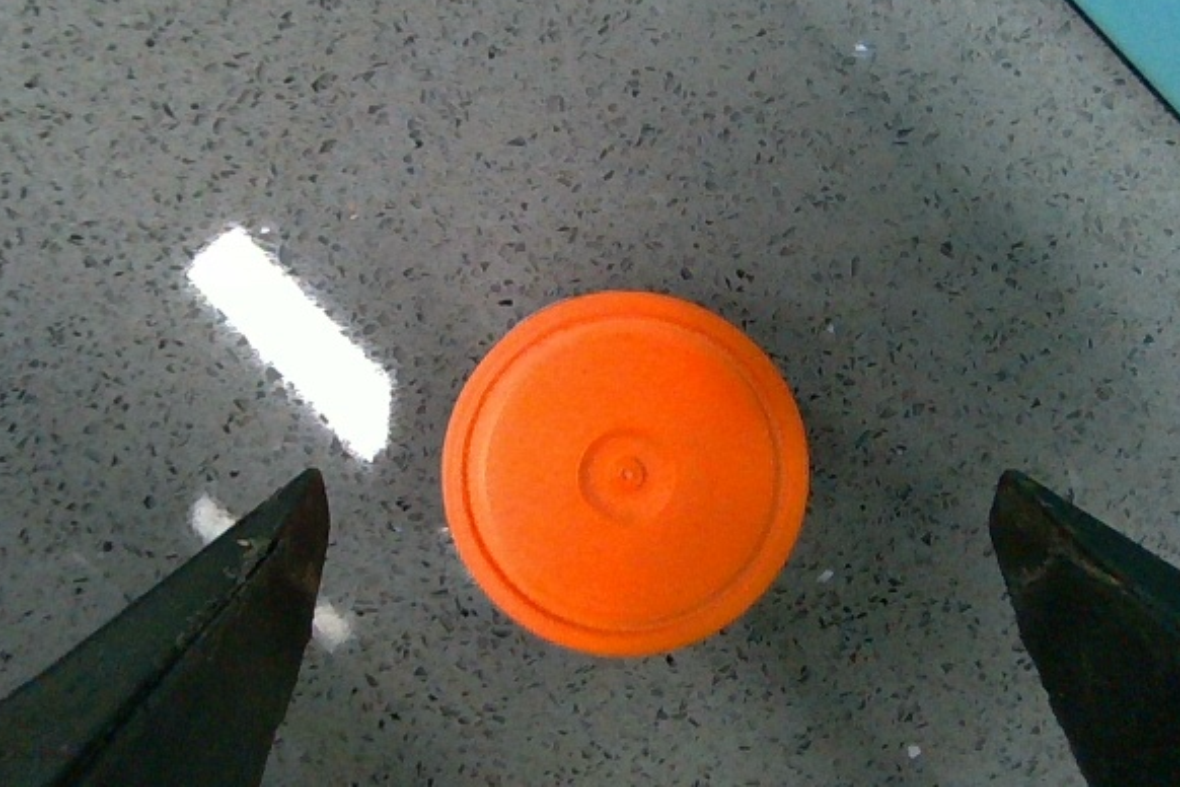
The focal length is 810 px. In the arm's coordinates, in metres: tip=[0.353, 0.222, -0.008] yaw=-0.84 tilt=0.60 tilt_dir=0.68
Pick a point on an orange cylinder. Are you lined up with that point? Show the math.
Orange cylinder: pixel (627, 471)
Spot straight below the gripper: (640, 491)
Gap right in the picture: about -0.002 m
Gap up in the picture: about 0.003 m
Picture right, in the arm's axes = (cos(yaw), sin(yaw)) = (cos(-0.84), sin(-0.84)) = (0.667, -0.745)
Picture up, in the arm's axes = (-sin(yaw), cos(yaw)) = (0.745, 0.667)
Move = gap right * picture right + gap up * picture up = -0.002 * (0.667, -0.745) + 0.003 * (0.745, 0.667) = (0.001, 0.003) m
Goal = tip + move = (0.353, 0.222) + (0.001, 0.003) = (0.354, 0.225) m
Length of the move = sqrt(0.001^2 + 0.003^2) = 0.003 m
Lined up (within 0.02 m)? 0.003 < 0.02, so yes
